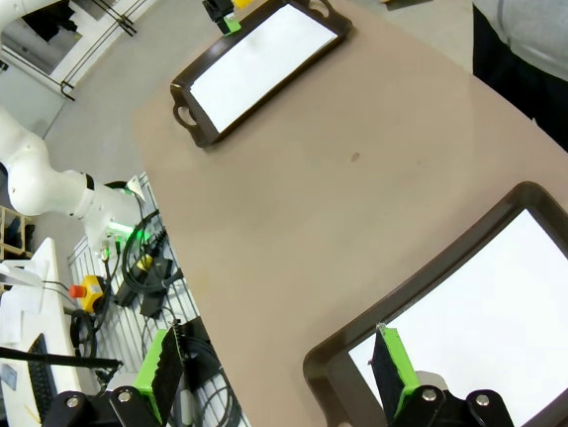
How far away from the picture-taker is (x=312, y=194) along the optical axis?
551 millimetres

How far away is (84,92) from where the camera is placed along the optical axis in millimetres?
3320

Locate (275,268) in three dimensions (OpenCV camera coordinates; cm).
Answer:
(-1.3, 8.3, 53.5)

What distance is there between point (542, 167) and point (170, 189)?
66.9 cm

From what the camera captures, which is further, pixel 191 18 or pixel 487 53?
pixel 191 18

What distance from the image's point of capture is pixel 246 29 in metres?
0.78

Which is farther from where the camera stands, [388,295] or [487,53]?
[487,53]

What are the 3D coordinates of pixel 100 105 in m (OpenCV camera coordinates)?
(-1.711, -1.031, 2.947)

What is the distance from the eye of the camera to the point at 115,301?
85.3 centimetres

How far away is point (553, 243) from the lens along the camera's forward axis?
0.35m

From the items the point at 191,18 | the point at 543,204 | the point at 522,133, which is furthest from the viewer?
the point at 191,18

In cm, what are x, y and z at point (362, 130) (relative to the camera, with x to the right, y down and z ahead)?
(12.5, -13.2, 54.8)

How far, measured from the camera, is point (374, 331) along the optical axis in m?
0.43

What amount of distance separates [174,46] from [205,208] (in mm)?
2540

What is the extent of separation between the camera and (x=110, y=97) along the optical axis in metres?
2.90

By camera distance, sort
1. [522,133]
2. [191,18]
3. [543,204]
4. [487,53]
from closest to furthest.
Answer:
[543,204]
[522,133]
[487,53]
[191,18]

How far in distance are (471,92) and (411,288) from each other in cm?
31.7

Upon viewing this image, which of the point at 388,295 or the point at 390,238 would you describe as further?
the point at 390,238

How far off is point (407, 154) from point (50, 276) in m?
1.12

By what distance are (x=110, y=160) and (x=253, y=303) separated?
237.6cm

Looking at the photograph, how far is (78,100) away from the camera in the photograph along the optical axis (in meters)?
3.34

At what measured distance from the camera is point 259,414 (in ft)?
1.51

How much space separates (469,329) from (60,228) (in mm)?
2977
